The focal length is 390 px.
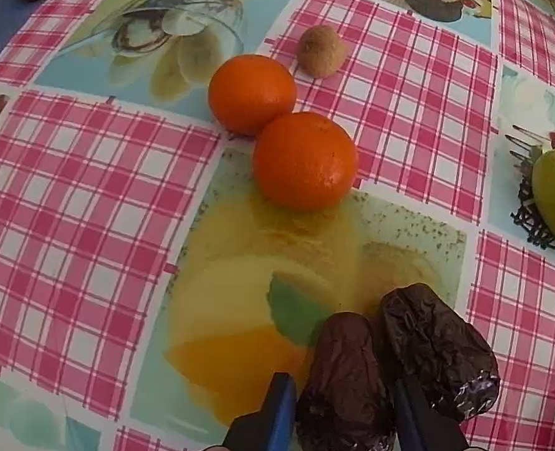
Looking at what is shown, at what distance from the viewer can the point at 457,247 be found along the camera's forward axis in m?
0.156

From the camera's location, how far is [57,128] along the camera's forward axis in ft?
0.530

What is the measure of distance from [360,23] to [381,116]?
6.8cm

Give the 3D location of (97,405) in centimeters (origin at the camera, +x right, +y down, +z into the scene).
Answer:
(-7.1, 6.4, 12.4)

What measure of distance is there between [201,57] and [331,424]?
0.566 feet

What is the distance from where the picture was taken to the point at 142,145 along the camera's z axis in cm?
16.1

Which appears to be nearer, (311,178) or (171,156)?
(311,178)

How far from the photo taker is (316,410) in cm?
11.0

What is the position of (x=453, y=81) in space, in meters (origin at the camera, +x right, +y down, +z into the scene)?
(0.094, -0.084, 0.189)

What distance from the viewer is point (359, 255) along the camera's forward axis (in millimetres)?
151

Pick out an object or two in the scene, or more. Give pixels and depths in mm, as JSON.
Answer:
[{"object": "small brown fruit", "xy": [322, 52], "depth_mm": 164}]

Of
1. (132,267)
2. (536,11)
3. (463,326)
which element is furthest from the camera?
(536,11)

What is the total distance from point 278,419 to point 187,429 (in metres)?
0.054

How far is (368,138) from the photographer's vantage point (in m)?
0.171

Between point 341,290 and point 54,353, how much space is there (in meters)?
0.119

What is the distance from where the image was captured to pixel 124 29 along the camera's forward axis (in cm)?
18.5

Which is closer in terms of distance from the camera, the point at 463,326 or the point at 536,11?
the point at 463,326

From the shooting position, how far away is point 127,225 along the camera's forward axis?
14.8cm
